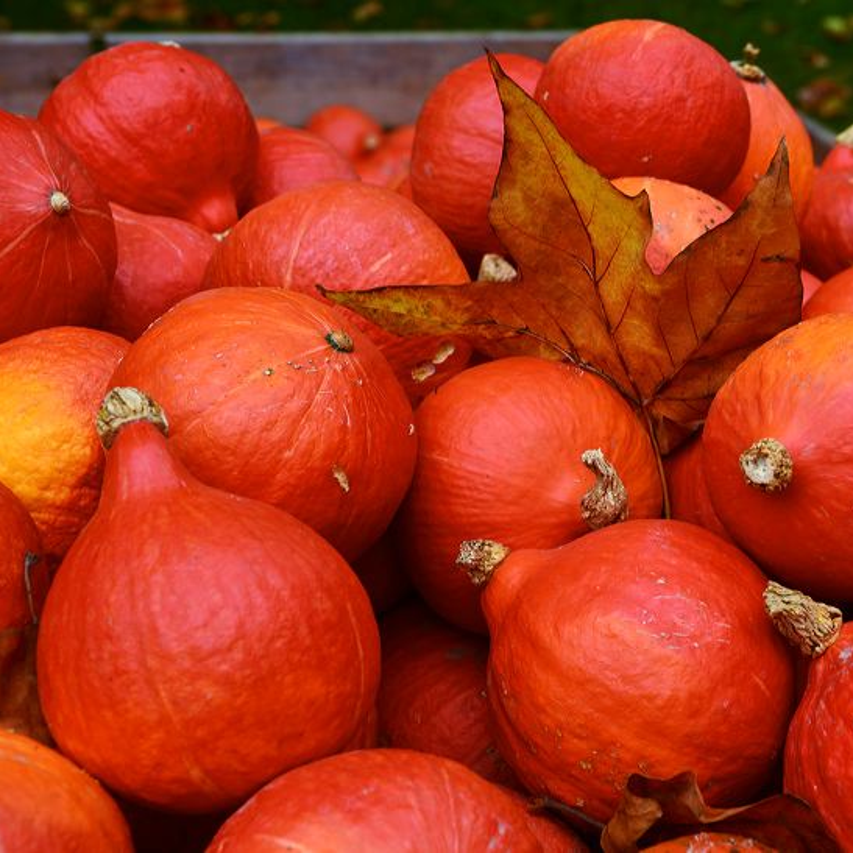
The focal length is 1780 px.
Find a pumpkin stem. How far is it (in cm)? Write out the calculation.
Position in the image: (802, 619)
Endpoints: (763, 590), (833, 641)
Size in pixels = sqrt((833 - 763)**2 + (641 - 590)**2) = 87 px
Real size ~ 4.1 cm
Depth = focal length * real size / size in pixels = 1780 * 4.1 / 87 = 83.9 cm
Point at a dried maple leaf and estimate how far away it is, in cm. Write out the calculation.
Position in the image: (612, 279)
Endpoints: (326, 293), (799, 312)
Size in pixels = sqrt((799 - 326)**2 + (312 - 293)**2) = 473 px
Real size ~ 26.4 cm
Depth = focal length * real size / size in pixels = 1780 * 26.4 / 473 = 99.3 cm
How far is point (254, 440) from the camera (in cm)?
86.7
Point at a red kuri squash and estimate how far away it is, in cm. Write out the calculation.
Position in the image: (197, 635)
Endpoints: (103, 404), (265, 782)
Size in pixels = sqrt((265 - 103)**2 + (782 - 404)**2) = 411 px
Real size ~ 18.3 cm
Depth = focal length * real size / size in pixels = 1780 * 18.3 / 411 = 79.3 cm
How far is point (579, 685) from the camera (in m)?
0.835
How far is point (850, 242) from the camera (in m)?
1.390
